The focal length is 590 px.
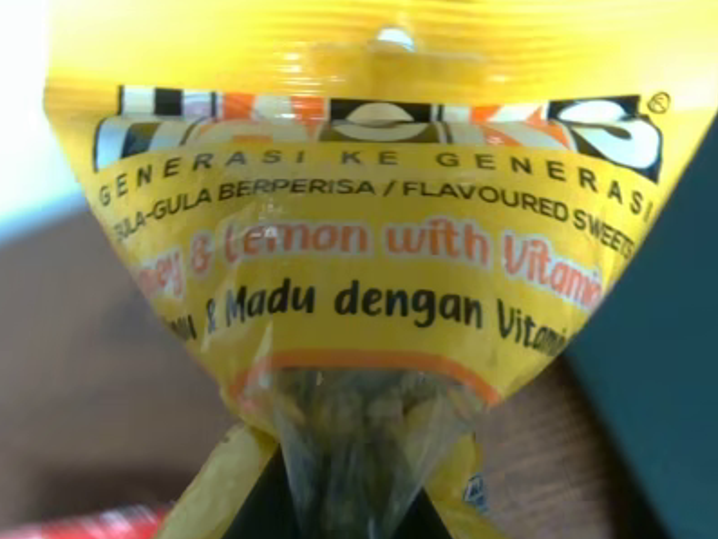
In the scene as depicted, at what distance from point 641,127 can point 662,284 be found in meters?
0.130

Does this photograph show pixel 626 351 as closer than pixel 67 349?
Yes

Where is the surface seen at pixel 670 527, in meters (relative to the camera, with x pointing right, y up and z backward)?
(0.089, -0.074, -0.173)

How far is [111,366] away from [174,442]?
0.060 m

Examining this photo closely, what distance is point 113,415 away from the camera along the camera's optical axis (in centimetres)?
30.3

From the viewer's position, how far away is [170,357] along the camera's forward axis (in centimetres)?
31.3

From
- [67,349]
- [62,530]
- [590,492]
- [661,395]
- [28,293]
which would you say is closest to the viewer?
[661,395]

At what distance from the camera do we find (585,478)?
0.257 metres

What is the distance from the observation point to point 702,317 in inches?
7.88

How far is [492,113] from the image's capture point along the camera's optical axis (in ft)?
0.324

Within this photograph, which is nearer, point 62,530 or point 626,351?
point 626,351

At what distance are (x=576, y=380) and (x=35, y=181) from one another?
34.3 centimetres

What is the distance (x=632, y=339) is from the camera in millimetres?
200

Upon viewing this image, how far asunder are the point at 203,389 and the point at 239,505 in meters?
0.244

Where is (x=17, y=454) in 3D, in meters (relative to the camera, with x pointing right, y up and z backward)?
(-0.179, -0.097, -0.301)

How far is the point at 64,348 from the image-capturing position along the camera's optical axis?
32.6cm

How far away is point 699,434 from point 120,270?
298mm

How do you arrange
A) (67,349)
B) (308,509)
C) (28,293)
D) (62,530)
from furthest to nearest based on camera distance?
(28,293), (67,349), (62,530), (308,509)

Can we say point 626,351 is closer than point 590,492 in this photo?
Yes

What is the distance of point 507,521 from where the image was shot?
0.255 m

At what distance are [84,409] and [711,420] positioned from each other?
28.3 centimetres

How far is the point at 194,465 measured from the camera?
285mm

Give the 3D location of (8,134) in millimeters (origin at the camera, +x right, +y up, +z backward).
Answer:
(-211, 81, -339)
